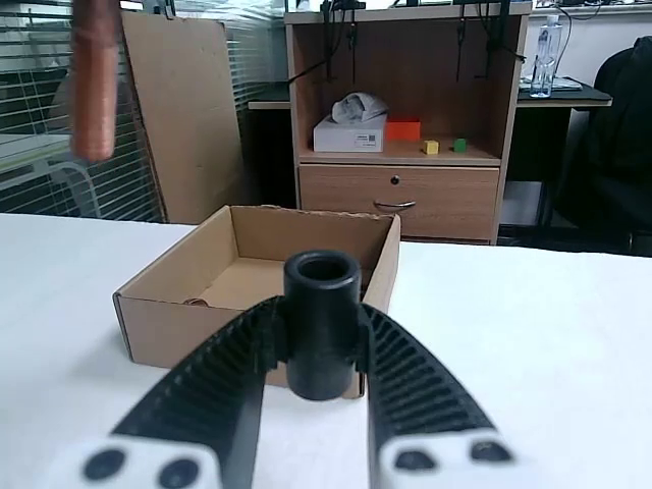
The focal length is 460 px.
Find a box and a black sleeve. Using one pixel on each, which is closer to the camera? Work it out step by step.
Box: pixel (241, 267), depth ≈ 41.2 cm
Black sleeve: pixel (323, 324), depth ≈ 11.3 cm
Depths: 11.3 < 41.2
Answer: black sleeve
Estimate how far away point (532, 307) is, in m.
0.353
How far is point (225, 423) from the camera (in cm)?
8.5
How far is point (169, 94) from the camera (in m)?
1.254
